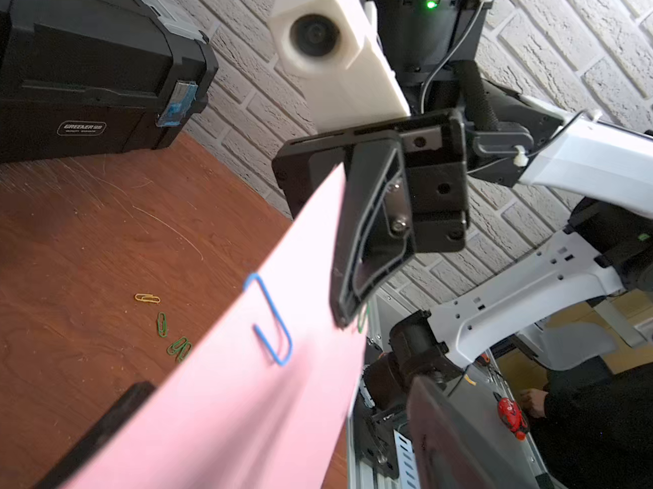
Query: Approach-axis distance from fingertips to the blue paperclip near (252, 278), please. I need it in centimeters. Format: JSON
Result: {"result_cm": 0.8}
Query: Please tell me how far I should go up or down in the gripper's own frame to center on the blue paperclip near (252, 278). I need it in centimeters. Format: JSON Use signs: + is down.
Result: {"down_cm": -3.0}
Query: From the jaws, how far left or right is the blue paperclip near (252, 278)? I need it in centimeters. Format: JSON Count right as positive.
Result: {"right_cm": -0.8}
